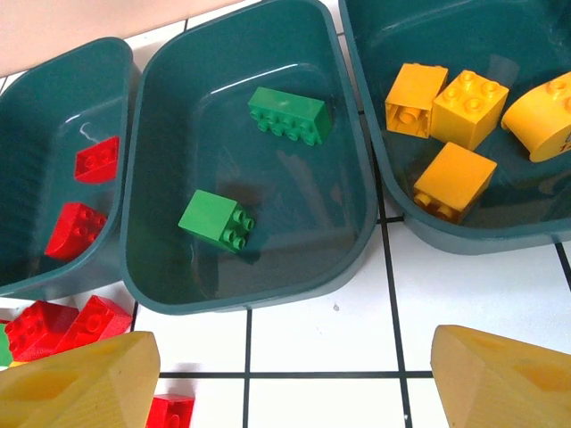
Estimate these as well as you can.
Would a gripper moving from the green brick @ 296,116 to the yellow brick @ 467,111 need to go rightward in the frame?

yes

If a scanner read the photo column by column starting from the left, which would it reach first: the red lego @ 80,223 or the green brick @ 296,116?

the red lego

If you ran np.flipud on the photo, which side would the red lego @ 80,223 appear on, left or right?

left

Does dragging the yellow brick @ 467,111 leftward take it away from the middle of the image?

no

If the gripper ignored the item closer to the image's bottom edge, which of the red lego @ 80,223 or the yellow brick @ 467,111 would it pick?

the yellow brick

